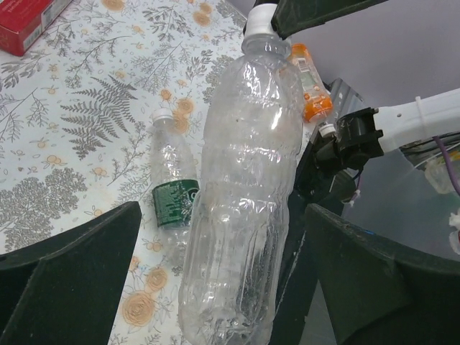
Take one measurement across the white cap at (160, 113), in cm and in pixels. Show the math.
Physical size ≈ 2.9 cm
Edge pixels: (152, 115), (171, 112)
Size in the image = √((171 − 152)² + (115 − 112)²) = 19 px
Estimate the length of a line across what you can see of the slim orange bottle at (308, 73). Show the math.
Physical size ≈ 17.8 cm
Edge pixels: (301, 43), (320, 119)
Size in the image = √((320 − 301)² + (119 − 43)²) = 78 px
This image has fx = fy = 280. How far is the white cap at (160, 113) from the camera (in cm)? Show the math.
Depth = focal length × physical size / size in the image = 280 × 2.9 / 19 = 42.7 cm
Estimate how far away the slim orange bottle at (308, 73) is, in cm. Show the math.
Depth = focal length × physical size / size in the image = 280 × 17.8 / 78 = 63.9 cm
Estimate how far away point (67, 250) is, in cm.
8.2
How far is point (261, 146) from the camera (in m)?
0.155
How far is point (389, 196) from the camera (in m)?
0.662
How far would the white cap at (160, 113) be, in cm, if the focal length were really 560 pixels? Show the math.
Depth = focal length × physical size / size in the image = 560 × 2.9 / 19 = 85.5 cm
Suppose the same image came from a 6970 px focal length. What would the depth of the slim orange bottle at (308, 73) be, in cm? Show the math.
Depth = focal length × physical size / size in the image = 6970 × 17.8 / 78 = 1590.6 cm
